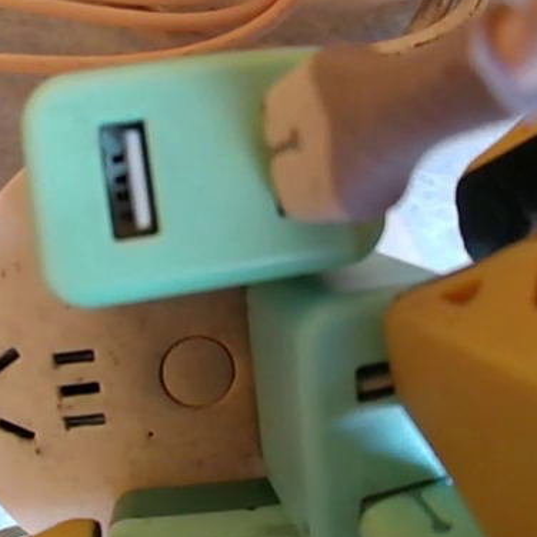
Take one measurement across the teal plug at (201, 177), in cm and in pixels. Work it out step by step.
True size ≈ 2.5 cm
Edges: (185, 60), (217, 289)
Size in pixels = √((217 - 185)² + (289 - 60)²) = 231 px
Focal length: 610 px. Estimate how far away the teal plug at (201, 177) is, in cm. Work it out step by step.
Depth = focal length · true size / size in pixels = 610 · 2.5 / 231 = 6.6 cm
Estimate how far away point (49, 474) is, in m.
0.11
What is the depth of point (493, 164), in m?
0.09
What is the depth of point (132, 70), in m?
0.06
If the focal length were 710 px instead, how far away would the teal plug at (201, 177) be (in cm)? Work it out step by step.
Depth = focal length · true size / size in pixels = 710 · 2.5 / 231 = 7.7 cm
